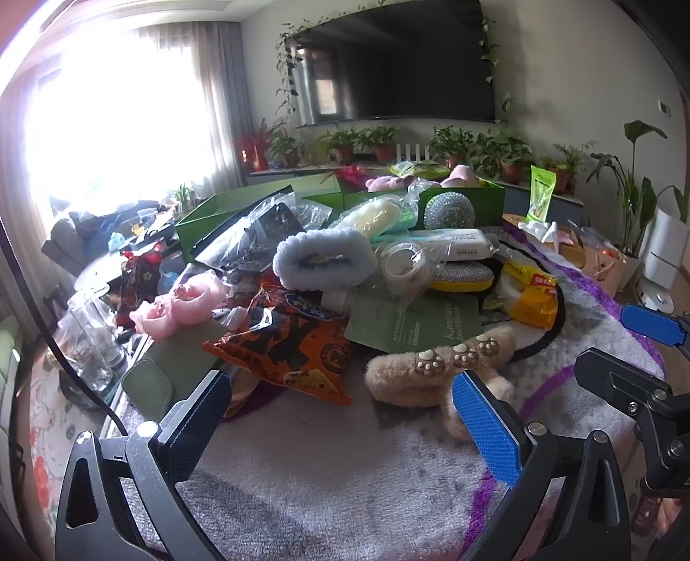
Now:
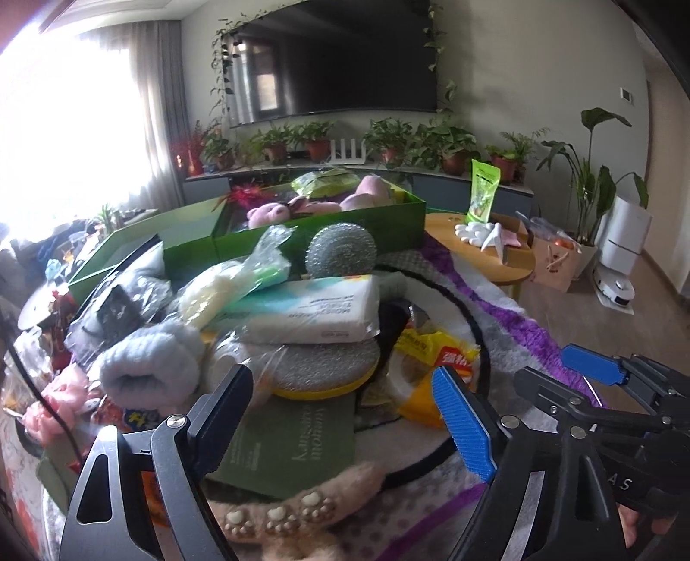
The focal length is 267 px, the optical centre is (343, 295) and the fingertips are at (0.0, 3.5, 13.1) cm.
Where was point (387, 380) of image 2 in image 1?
[501, 288]
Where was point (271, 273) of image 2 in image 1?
[408, 216]
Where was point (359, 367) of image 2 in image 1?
[485, 274]
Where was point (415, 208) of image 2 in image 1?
[497, 193]
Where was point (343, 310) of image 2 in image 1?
[470, 238]
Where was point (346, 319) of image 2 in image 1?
[475, 241]
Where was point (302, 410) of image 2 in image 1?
[445, 305]
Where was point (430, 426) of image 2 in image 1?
[532, 325]
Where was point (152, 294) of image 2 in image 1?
[316, 214]
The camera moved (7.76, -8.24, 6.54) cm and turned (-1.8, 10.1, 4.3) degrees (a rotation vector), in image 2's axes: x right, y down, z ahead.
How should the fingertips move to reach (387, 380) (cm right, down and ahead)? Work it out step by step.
Match in image 1: (501, 288)
Lens distortion: large, but it has little effect on this depth
Corrected for the turn = (501, 288) rotated by (1.8, -10.1, -4.3) degrees = (442, 271)
Parallax in y = 271 - 380 = -109 px
Pixels from centre = 271 - 295 = -24 px
Depth = (focal length * move down - pixels from centre * move ahead) / parallax = (267 * (-8.24) - (-24) * 6.54) / (-109) = (-2200.08 - (-156.96)) / (-109) = -2043.12 / (-109) = 18.7 cm
Right of the camera ≈ 3.2 cm
Down from the camera ≈ 6.3 cm
From the fingertips = (right, down, depth) - fingertips = (3.2, 6.3, 18.7) - (0.0, 3.5, 13.1) = (3.2, 2.8, 5.6) cm
Between the fingers? no
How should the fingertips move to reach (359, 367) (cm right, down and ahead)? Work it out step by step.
Match in image 1: (485, 274)
Lens distortion: large, but it has little effect on this depth
Corrected for the turn = (485, 274) rotated by (1.8, -10.1, -4.3) degrees = (428, 259)
Parallax in y = 259 - 367 = -108 px
Pixels from centre = 259 - 295 = -36 px
Depth = (focal length * move down - pixels from centre * move ahead) / parallax = (267 * (-8.24) - (-36) * 6.54) / (-108) = (-2200.08 - (-235.44)) / (-108) = -1964.64 / (-108) = 18.2 cm
Right of the camera = (x - centre x) * depth / focal length = (359 - 343) * 18.2 / 267 = 1.1 cm
Down from the camera = (y - centre y) * depth / focal length = (367 - 295) * 18.2 / 267 = 4.9 cm
From the fingertips = (right, down, depth) - fingertips = (1.1, 4.9, 18.2) - (0.0, 3.5, 13.1) = (1.1, 1.4, 5.1) cm
Between the fingers? no
